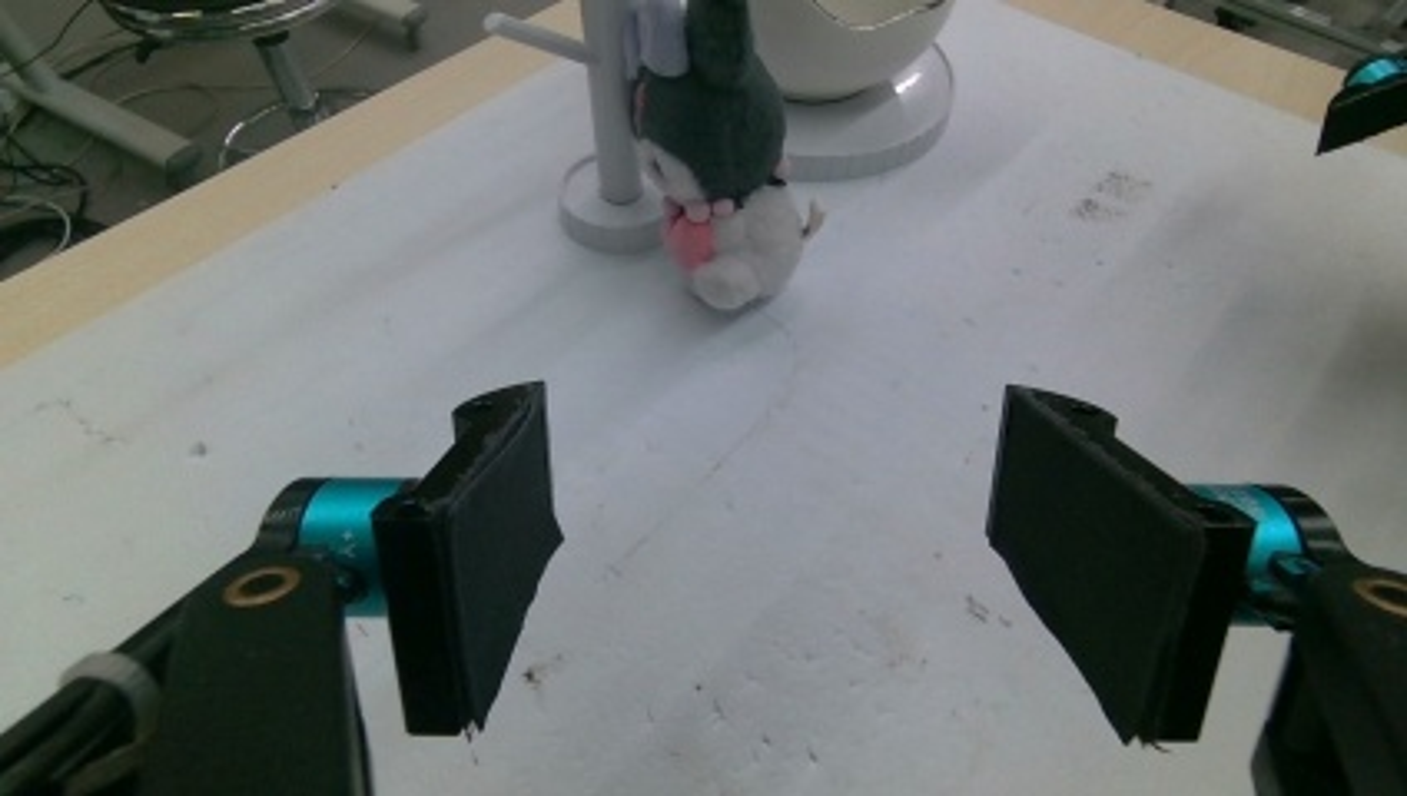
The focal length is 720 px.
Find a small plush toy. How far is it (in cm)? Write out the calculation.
Position in the image: (705, 114)
Opposite edges: (643, 170), (785, 122)
Size in pixels = √((785 - 643)² + (170 - 122)²) = 150 px
Physical size ≈ 5.5 cm
Distance from the camera = focal length · physical size / size in pixels = 720 · 5.5 / 150 = 26.4 cm
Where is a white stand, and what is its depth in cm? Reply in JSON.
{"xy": [608, 203], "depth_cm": 32.9}
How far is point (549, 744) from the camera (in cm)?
21.1
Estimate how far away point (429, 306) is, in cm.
30.6
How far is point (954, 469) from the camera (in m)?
0.268
